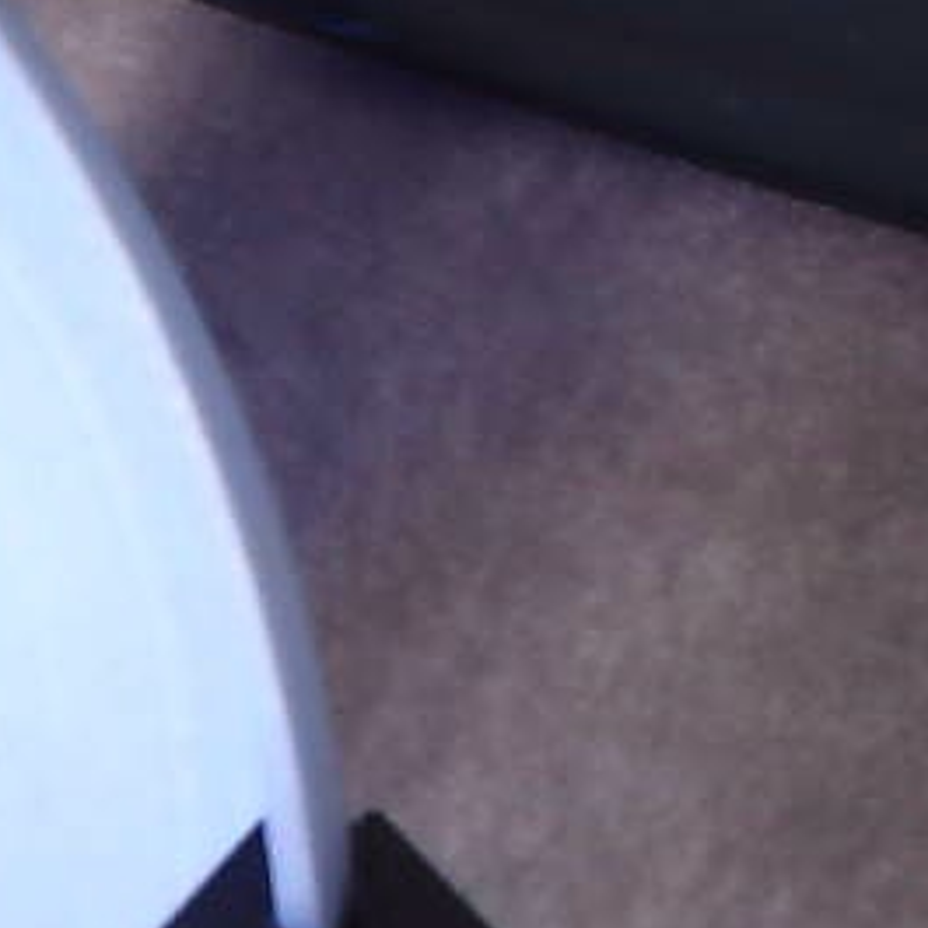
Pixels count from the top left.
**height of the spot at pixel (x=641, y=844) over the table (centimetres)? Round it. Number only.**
0

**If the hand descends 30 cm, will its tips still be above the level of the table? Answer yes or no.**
No.

